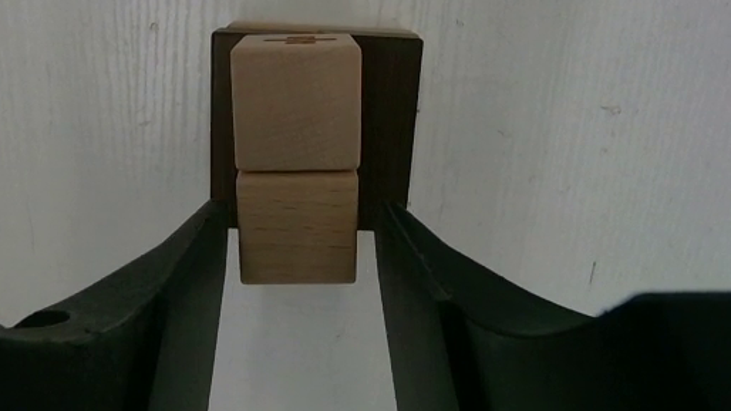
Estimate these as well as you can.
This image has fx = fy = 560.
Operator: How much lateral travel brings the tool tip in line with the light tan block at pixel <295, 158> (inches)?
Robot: 0.1 left
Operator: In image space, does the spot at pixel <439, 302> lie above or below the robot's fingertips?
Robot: below
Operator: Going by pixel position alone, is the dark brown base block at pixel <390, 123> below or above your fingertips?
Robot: above
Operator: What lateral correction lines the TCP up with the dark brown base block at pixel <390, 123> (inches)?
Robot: 0.9 right
